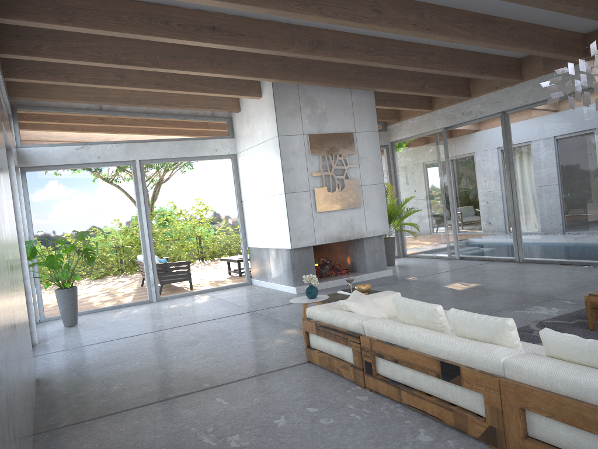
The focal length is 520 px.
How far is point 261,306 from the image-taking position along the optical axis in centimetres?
798

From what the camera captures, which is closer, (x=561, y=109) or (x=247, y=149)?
(x=561, y=109)

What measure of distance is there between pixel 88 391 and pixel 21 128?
5972mm

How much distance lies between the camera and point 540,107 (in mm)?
8677

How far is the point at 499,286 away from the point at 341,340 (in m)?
4.07

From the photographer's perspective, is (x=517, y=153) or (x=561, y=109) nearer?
(x=561, y=109)

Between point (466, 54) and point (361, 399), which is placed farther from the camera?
point (466, 54)

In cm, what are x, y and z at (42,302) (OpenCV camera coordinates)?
(-443, 135, 894)

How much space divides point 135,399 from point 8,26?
4.97 m

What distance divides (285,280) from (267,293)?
41cm

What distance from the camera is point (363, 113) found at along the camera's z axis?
31.0ft

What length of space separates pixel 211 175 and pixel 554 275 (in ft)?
21.0

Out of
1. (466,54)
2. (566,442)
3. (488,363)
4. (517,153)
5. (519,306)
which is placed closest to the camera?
(566,442)

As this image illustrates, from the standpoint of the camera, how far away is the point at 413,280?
8.73 meters

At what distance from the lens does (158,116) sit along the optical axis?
32.4ft

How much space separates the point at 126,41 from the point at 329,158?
375 centimetres

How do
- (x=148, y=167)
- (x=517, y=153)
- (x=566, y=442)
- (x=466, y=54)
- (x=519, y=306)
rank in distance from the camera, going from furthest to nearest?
(x=148, y=167)
(x=517, y=153)
(x=466, y=54)
(x=519, y=306)
(x=566, y=442)

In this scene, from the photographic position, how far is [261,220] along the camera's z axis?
32.0ft

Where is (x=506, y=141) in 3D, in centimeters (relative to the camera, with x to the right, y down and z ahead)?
(376, -150, 938)

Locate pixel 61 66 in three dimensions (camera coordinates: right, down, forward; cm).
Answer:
(-351, -234, 766)

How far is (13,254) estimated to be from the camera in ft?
14.3

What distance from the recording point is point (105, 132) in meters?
9.50

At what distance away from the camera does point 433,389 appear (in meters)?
3.27
